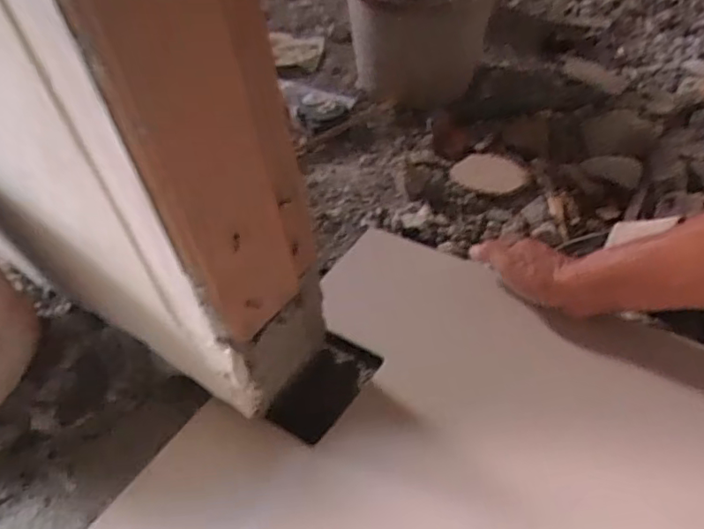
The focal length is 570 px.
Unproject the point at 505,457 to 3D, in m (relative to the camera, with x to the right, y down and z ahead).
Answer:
(0.128, 0.161, 0.470)

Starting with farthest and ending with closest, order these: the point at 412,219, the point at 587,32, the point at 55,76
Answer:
1. the point at 587,32
2. the point at 412,219
3. the point at 55,76

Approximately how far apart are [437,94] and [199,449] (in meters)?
0.75

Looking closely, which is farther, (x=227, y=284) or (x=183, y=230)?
(x=227, y=284)

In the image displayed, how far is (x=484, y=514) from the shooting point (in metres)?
0.46

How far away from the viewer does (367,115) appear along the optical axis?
892mm

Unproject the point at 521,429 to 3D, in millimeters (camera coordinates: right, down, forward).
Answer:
(144, 140, 478)

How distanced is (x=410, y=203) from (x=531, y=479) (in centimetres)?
39.5

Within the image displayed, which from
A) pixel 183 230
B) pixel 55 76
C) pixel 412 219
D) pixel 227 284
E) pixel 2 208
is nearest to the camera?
pixel 55 76

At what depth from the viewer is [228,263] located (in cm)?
36.7

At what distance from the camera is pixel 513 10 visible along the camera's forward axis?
3.688 ft

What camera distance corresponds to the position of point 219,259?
1.181 ft

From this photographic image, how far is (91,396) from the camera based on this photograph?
575 mm

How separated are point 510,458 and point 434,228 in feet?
1.07

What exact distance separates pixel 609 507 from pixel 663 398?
99 mm

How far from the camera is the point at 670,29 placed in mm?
1004

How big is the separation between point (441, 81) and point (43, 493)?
32.69 inches

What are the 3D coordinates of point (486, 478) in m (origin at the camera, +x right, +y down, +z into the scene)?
(0.111, 0.177, 0.467)

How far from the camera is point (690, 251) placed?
40.8 centimetres

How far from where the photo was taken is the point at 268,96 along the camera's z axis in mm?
358

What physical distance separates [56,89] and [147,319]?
8.93 inches

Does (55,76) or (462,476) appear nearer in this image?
(55,76)

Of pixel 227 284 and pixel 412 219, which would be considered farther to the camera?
pixel 412 219
